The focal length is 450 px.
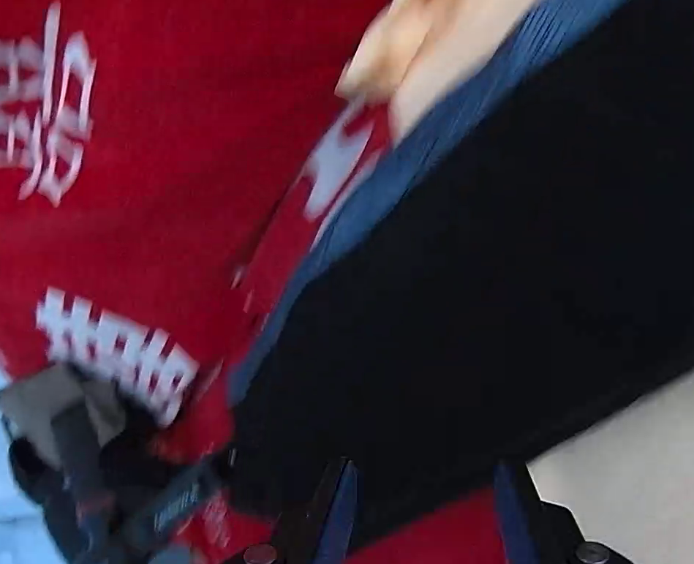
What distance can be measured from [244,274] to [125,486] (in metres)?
0.616

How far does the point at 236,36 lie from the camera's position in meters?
0.276

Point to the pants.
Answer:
(618, 186)

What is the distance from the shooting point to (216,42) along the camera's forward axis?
279 mm

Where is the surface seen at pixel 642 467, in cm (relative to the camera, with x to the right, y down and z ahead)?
(9.4, 5.7, 11.2)

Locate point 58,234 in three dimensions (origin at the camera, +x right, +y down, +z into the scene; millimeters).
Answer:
(-359, -73, 476)

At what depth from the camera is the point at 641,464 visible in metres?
0.113

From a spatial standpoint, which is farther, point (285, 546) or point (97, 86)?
point (97, 86)

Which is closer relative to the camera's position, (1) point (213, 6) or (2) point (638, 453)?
(2) point (638, 453)

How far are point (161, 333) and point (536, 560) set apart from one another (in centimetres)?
69.7

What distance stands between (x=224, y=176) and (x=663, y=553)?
411 mm

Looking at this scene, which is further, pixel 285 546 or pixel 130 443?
pixel 130 443

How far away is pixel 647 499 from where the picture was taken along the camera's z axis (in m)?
0.108

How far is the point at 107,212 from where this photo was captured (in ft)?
1.400

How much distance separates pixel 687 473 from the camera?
98 millimetres

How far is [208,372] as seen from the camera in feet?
2.574

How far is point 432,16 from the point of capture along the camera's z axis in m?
0.252

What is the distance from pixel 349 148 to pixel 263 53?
10.9 cm
